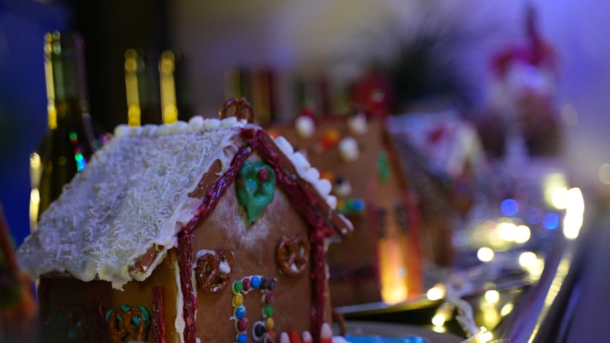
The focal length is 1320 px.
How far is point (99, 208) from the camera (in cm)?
92.0
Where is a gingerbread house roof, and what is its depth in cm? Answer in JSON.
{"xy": [149, 199], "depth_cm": 89.3}
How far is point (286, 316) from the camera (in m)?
0.972
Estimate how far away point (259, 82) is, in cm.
141.1
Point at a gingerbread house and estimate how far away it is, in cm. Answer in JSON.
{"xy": [185, 246], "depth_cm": 87.4}
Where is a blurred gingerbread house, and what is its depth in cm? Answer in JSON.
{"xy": [365, 207], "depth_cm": 127.2}
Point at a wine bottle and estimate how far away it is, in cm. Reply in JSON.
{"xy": [62, 123], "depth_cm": 103.4}
